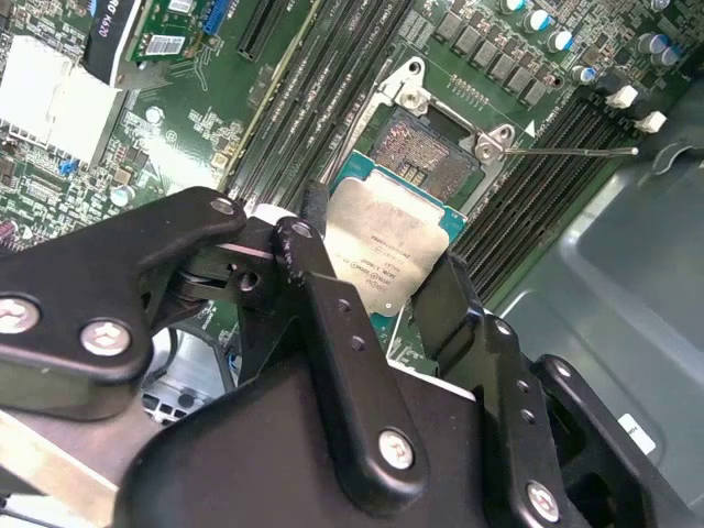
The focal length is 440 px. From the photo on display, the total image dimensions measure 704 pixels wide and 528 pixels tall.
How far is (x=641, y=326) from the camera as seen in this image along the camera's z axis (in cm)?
17.7

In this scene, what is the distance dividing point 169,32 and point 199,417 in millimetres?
144

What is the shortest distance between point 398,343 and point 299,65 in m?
0.168

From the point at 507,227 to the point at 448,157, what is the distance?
52mm

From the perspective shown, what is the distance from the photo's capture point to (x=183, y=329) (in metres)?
0.253

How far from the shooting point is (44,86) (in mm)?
191

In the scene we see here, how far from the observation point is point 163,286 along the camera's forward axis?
0.089 meters

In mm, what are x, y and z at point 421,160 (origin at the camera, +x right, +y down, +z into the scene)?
(36, -51, 220)

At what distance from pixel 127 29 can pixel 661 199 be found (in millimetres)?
229

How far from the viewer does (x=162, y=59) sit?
163 mm

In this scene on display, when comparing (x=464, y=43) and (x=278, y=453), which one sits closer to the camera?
(x=278, y=453)

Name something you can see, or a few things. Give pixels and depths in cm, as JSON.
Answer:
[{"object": "contact field", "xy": [425, 143], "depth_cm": 21.6}, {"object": "cpu", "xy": [385, 249], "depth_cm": 14.5}]

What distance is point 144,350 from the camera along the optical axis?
2.42 inches

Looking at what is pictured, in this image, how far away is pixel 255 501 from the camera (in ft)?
0.174

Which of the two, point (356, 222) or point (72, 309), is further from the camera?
point (356, 222)

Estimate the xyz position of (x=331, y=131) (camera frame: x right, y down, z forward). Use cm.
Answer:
(-0.9, -6.3, 21.2)

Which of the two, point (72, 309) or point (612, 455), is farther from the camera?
point (612, 455)

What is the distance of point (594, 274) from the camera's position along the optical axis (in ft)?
0.700
